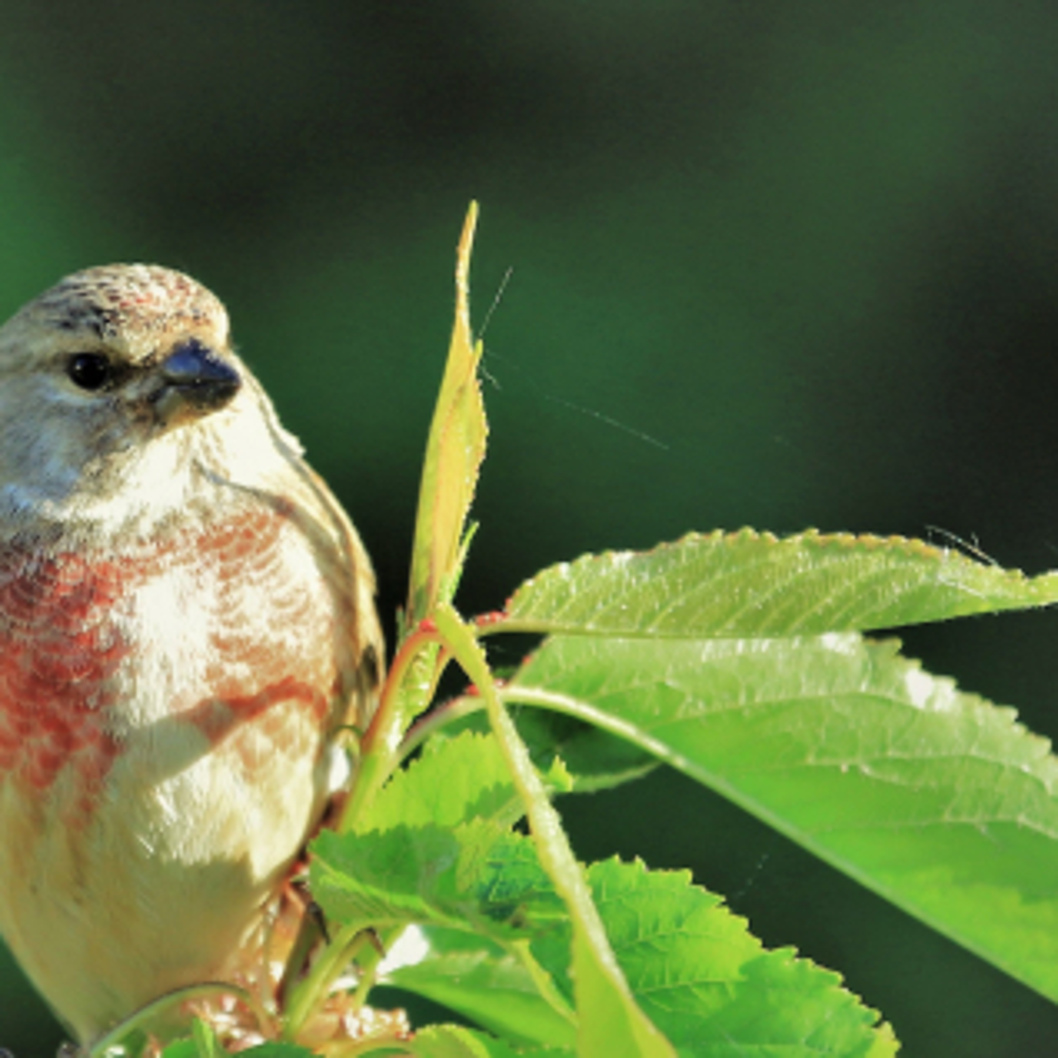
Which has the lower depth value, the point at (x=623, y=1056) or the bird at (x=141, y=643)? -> the point at (x=623, y=1056)
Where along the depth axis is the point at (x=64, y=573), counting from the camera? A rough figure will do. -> 340 millimetres
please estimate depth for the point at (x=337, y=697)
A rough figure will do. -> 335 millimetres
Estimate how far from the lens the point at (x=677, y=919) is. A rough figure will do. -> 248 millimetres
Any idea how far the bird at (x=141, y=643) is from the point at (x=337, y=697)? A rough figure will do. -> 26 millimetres
